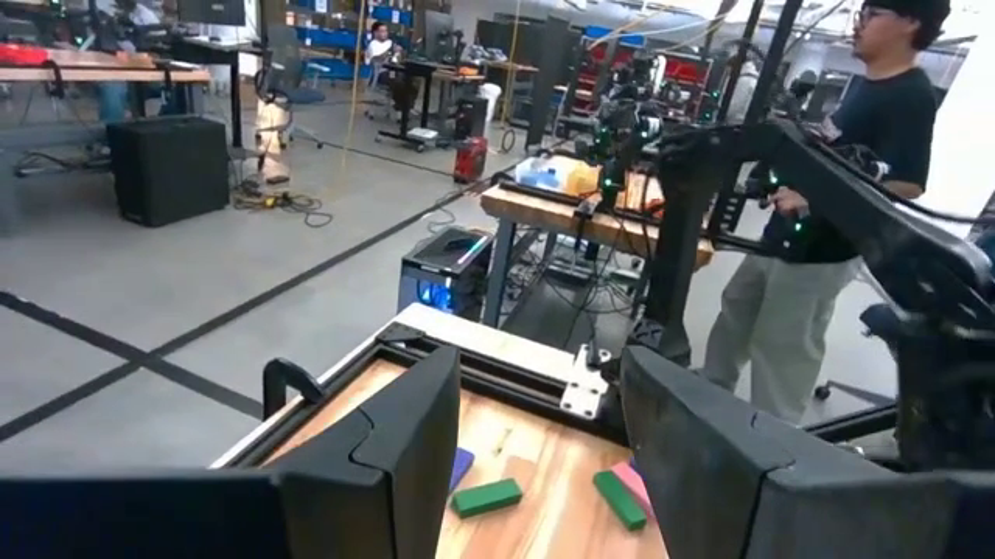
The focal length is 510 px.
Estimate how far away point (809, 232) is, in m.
1.364
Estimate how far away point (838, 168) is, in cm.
45.6
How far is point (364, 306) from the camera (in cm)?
261.3
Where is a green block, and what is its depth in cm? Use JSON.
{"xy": [610, 486], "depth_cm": 60.0}
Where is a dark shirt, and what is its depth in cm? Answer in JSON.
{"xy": [882, 118], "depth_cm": 124.6}
